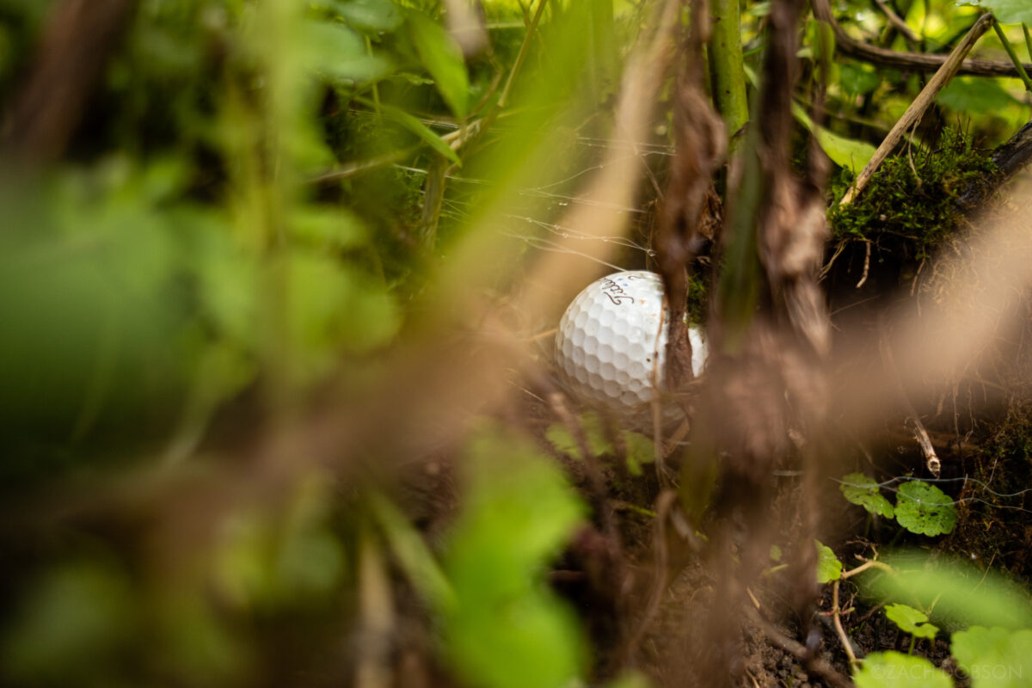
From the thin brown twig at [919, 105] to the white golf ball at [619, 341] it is 11cm.
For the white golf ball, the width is 4cm.
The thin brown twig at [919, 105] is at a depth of 20cm.
